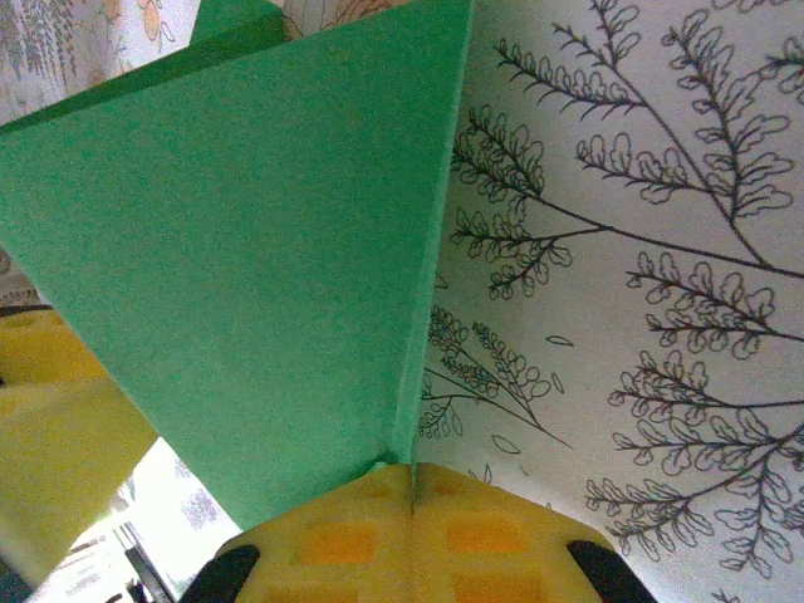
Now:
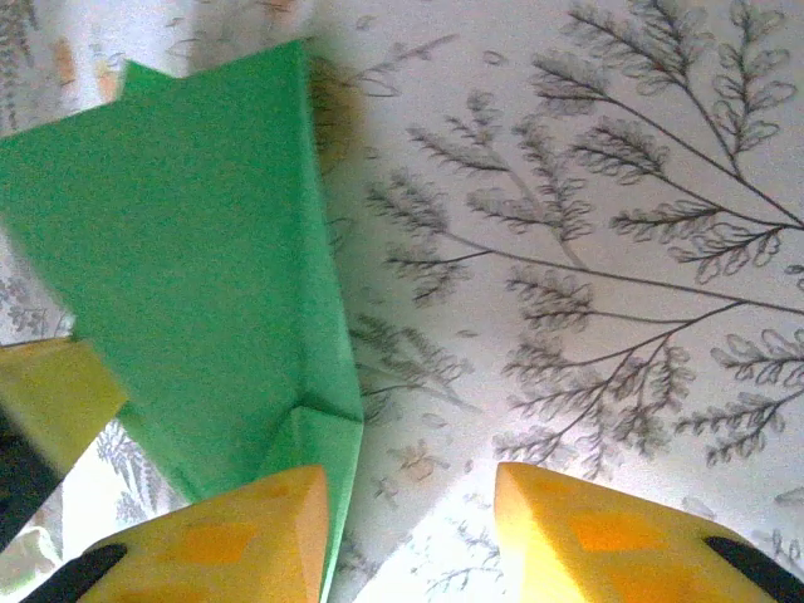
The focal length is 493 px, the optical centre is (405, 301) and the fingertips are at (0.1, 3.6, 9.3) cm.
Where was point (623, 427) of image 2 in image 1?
[799, 512]
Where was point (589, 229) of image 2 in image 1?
[783, 200]
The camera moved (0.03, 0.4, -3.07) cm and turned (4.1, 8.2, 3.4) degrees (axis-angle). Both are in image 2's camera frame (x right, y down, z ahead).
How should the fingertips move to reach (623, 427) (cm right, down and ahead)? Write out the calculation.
Same point in image 1: (799, 512)
Lens distortion: small
Without the rotation = (799, 512) rotated by (-4.1, -8.2, -3.4) degrees = (716, 511)
Shift in x = 716 - 623 = 93 px
Pixels from centre = 716 - 405 = 311 px
Depth = (focal length × move right - pixels from centre × move ahead) / shift = (493 × 0.03 - 311 × (-3.07)) / 93 = (14.79 - (-954.77)) / 93 = 969.56 / 93 = 10.4 cm
Right of the camera = (x - centre x) × depth / focal length = (623 - 405) × 10.4 / 493 = 4.6 cm
Down from the camera = (y - centre y) × depth / focal length = (427 - 301) × 10.4 / 493 = 2.7 cm
Offset = (right, down, depth) - fingertips = (4.6, 2.7, 10.4) - (0.1, 3.6, 9.3) = (4.5, -0.9, 1.1) cm
Would closing now pinch that exact spot? maybe
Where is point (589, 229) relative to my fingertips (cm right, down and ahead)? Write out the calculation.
Same point in image 1: (783, 200)
Lens distortion: small
Without the rotation = (783, 200) rotated by (-4.1, -8.2, -3.4) degrees = (673, 226)
Shift in x = 673 - 589 = 84 px
Pixels from centre = 673 - 405 = 268 px
Depth = (focal length × move right - pixels from centre × move ahead) / shift = (493 × 0.03 - 268 × (-3.07)) / 84 = (14.79 - (-822.76)) / 84 = 837.55 / 84 = 10.0 cm
Right of the camera = (x - centre x) × depth / focal length = (589 - 405) × 10.0 / 493 = 3.7 cm
Down from the camera = (y - centre y) × depth / focal length = (229 - 301) × 10.0 / 493 = -1.5 cm
Offset = (right, down, depth) - fingertips = (3.7, -1.5, 10.0) - (0.1, 3.6, 9.3) = (3.6, -5.1, 0.7) cm
Would closing now pinch that exact spot? no
